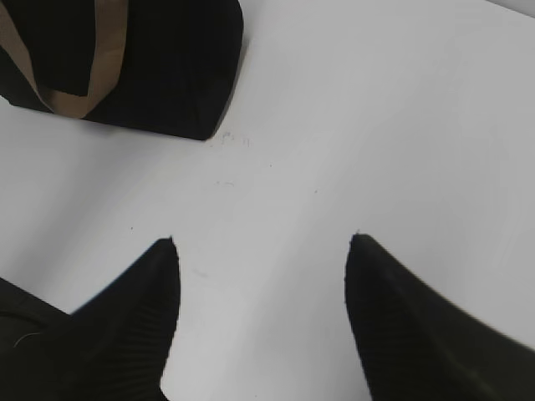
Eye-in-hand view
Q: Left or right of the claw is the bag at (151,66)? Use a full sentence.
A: Aligning the TCP with the bag at (151,66) requires a shift to the left.
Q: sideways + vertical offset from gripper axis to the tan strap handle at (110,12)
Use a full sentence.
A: The alignment correction needed for the tan strap handle at (110,12) in the gripper's own frame is 4.9 in to the left and 2.4 in up.
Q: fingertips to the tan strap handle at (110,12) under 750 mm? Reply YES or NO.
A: YES
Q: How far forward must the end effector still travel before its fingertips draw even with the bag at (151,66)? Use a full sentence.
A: Along where the gripper points, the separation between its tips and the bag at (151,66) is 11.8 in.
